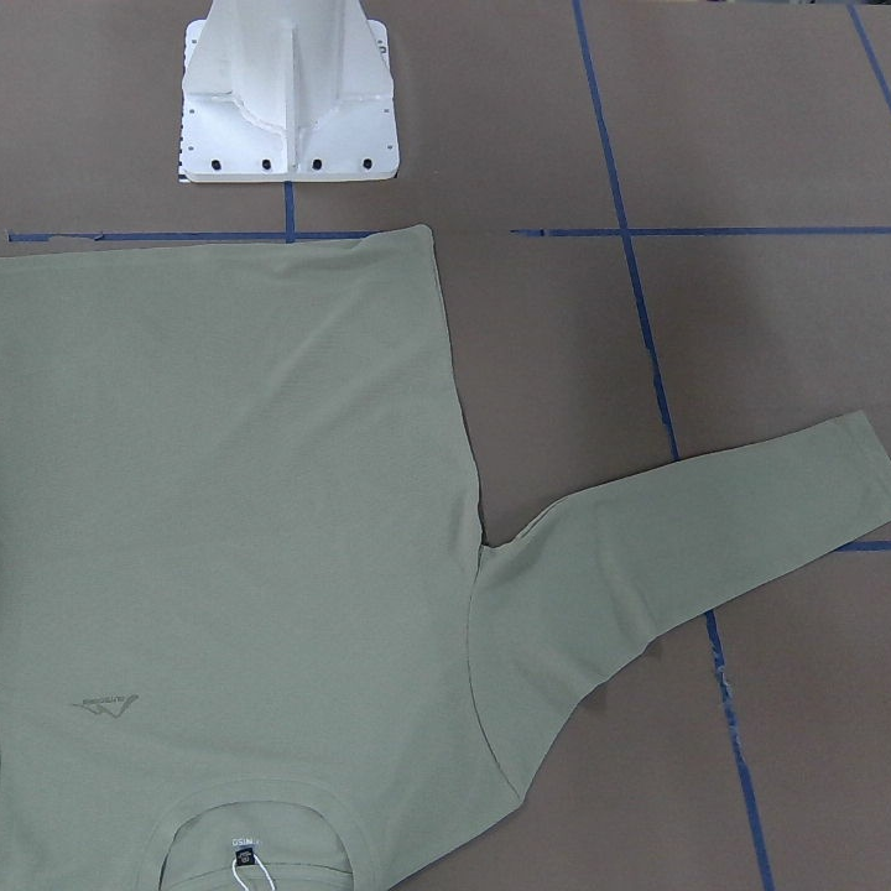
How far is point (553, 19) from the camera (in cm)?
118.2
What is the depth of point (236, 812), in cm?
73.5
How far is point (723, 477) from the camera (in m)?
0.89
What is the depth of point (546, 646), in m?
0.80
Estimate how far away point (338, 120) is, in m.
1.06
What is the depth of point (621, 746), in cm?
77.8
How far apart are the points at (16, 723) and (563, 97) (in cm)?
97.9
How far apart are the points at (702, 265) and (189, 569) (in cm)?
68.8
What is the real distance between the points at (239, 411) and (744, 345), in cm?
57.1
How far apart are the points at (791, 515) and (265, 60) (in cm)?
75.1
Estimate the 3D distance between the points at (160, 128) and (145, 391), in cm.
37.6
